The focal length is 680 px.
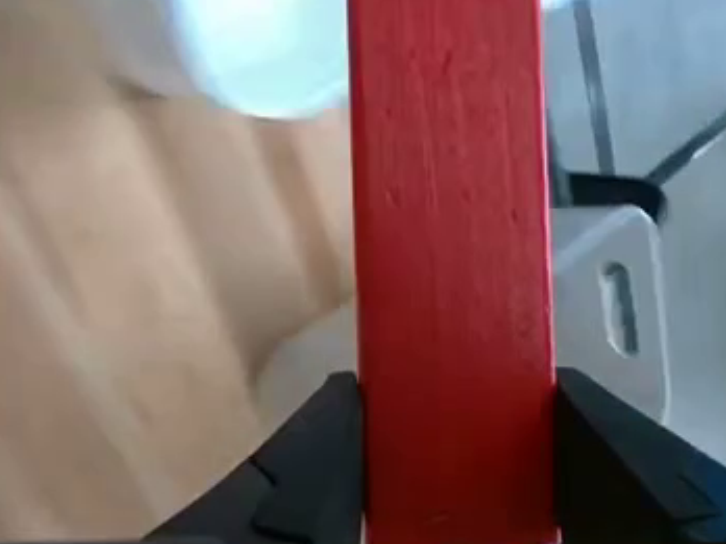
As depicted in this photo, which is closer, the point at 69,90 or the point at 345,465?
the point at 345,465

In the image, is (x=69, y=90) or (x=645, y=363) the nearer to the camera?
(x=69, y=90)

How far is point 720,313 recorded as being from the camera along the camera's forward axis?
2.708 meters

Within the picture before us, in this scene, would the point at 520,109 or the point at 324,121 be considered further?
the point at 324,121

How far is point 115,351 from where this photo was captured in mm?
251

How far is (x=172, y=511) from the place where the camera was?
0.904ft

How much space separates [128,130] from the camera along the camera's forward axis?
242 mm

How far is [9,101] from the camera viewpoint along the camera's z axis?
0.217 m

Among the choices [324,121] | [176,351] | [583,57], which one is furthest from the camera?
[583,57]

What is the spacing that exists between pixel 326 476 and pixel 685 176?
8.410ft

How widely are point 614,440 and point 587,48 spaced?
6.494 ft

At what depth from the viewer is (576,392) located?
0.094m

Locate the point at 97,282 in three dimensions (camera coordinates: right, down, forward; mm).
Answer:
(-94, 4, 243)

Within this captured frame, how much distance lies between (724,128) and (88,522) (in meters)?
2.736

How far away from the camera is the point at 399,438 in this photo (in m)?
0.095

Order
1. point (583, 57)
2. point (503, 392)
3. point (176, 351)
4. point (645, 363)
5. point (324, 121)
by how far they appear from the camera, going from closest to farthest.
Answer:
point (503, 392), point (176, 351), point (324, 121), point (645, 363), point (583, 57)

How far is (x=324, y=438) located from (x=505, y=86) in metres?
0.055

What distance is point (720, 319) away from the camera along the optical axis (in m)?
2.718

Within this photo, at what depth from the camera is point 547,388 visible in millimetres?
96

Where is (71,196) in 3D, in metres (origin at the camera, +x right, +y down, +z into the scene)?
(-0.099, -0.025, 0.233)

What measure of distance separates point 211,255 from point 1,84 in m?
0.093

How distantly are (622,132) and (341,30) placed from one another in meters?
1.956

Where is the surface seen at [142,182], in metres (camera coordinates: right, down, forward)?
(-0.080, -0.032, 0.248)
